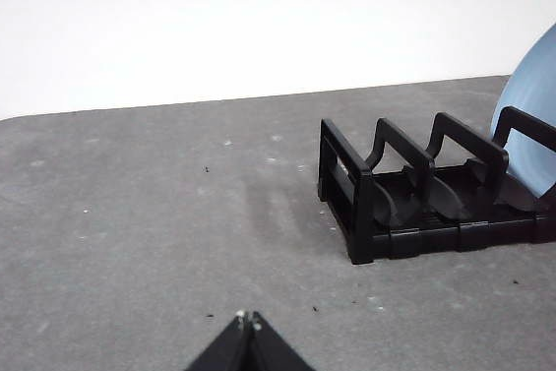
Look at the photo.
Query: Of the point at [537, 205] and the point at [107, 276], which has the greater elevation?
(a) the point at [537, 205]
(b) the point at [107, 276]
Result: a
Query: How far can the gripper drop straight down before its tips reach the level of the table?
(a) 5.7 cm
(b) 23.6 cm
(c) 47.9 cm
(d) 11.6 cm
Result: d
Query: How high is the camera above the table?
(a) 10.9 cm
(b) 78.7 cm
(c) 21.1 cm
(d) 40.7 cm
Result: c
